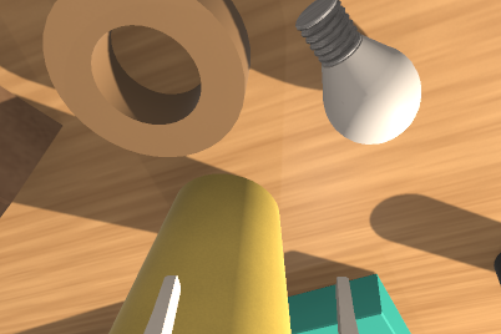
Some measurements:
TCP to the roll of tape seen at (x=165, y=8) along tool axis: 0.06 m
axial distance tip to the bulb seen at (x=359, y=76): 0.05 m
fingertip-to-bulb seen at (x=359, y=76) lateral offset: right by 0.03 m
pixel (x=248, y=243) offset from the fingertips along pointing direction: 0.04 m
the roll of tape seen at (x=165, y=8) left or right of hand: left
